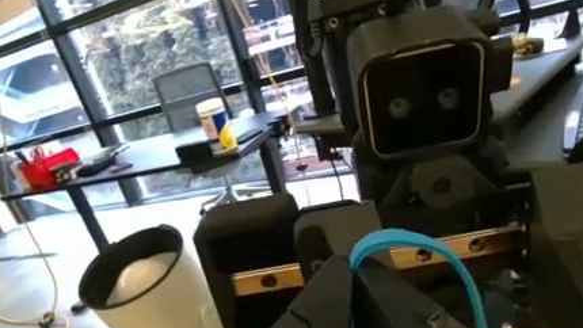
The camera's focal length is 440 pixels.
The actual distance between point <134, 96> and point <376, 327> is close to 388.7 cm.
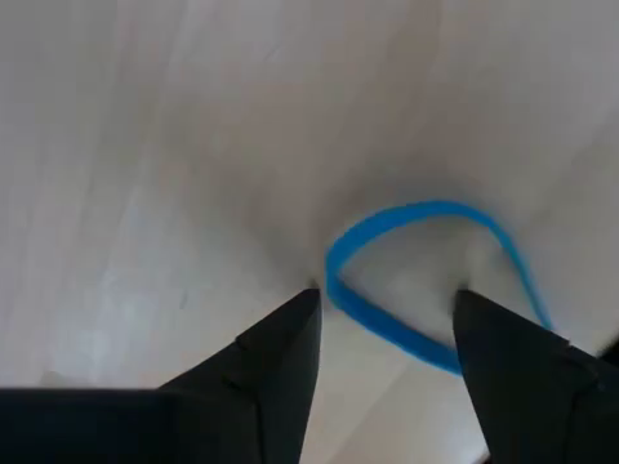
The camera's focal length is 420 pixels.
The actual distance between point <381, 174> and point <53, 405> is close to 7.4 cm.
